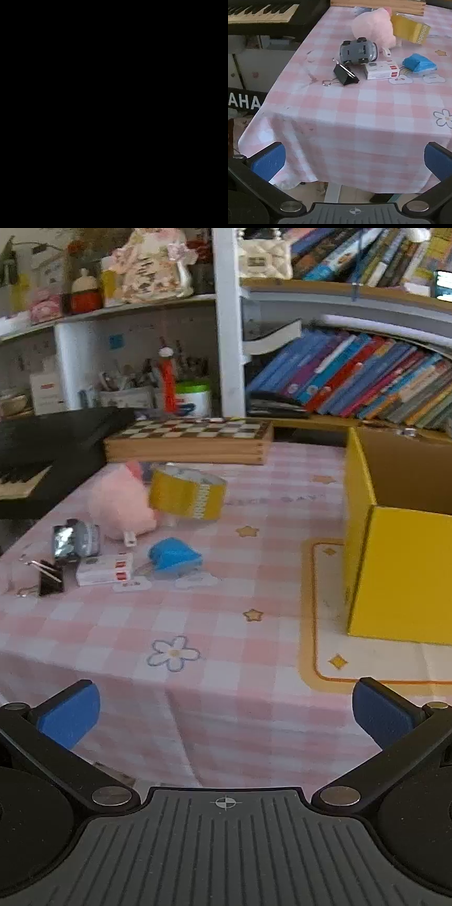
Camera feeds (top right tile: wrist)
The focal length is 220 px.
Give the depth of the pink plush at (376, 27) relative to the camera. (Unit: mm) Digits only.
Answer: 368
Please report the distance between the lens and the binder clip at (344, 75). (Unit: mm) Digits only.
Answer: 330
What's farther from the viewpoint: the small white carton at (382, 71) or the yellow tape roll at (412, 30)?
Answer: yellow tape roll
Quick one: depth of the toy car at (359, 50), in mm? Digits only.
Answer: 340
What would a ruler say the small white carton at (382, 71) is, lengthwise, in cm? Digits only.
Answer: 5.8
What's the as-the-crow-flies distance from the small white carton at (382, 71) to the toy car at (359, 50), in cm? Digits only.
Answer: 4.9
